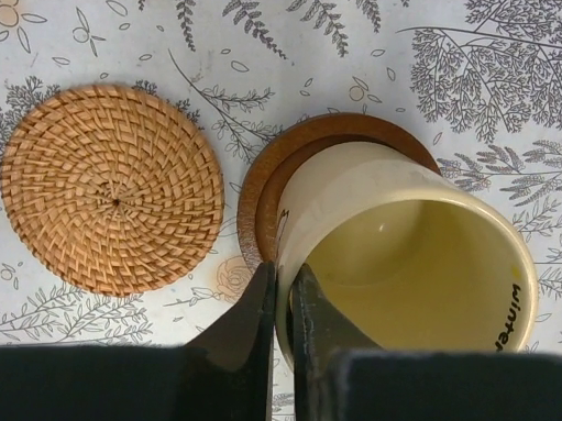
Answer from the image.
The z-distance from the camera to point (150,234) is 21.9 cm.
Looking through the camera, point (59,368) is about 3.3 cm away.
Along the camera's viewing axis, point (287,341) is 11.1 cm out.
In camera coordinates, point (130,262) has a depth of 22.2 cm.
Of point (252,175) and point (485,273), the one in front from the camera's view is point (485,273).
In camera coordinates, point (78,188) has a depth of 21.0 cm.
Point (485,273) and point (252,175) sit about 11.2 cm from each other.
